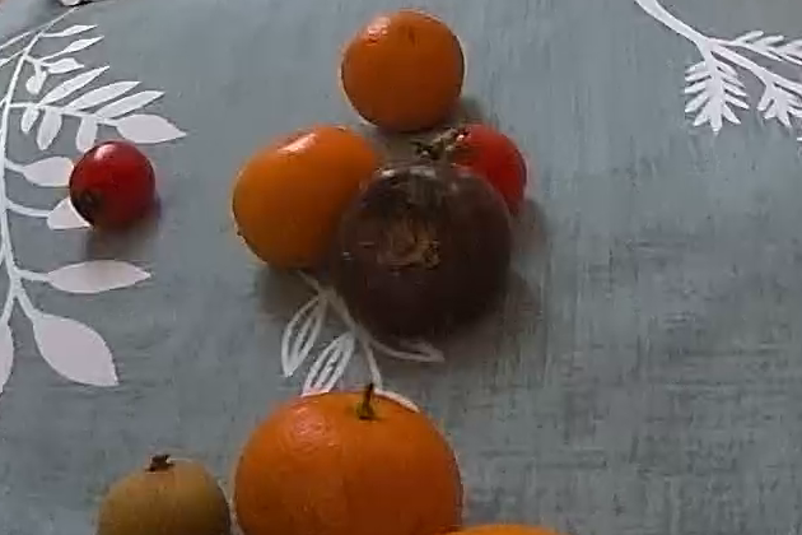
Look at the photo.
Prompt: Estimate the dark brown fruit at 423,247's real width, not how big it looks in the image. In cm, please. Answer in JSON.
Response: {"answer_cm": 4.1}

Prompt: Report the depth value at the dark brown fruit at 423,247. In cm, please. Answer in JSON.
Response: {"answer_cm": 17.6}

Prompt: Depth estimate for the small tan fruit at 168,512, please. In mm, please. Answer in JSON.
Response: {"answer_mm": 142}

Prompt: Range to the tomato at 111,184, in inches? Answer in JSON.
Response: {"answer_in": 9.2}

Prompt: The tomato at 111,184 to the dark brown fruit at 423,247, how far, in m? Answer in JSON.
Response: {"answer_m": 0.120}

